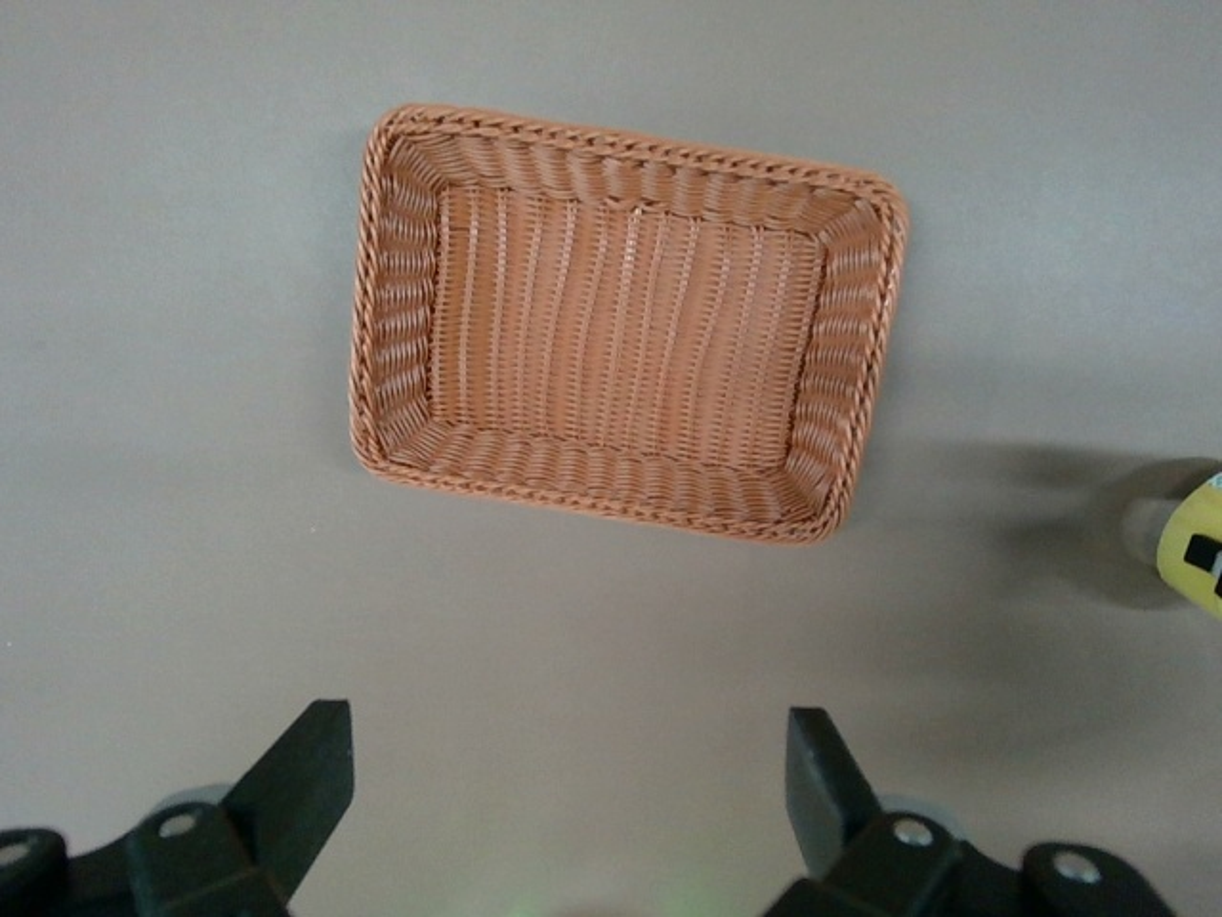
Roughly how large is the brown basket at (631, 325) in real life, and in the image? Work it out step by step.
Physical span ≈ 34.4 cm
Edges: (357, 282), (879, 366)
Span in the image = sqrt((879 - 357)^2 + (366 - 282)^2) = 529 px
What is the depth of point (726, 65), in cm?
49.2
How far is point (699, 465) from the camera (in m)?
0.56
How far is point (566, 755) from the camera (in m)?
0.62
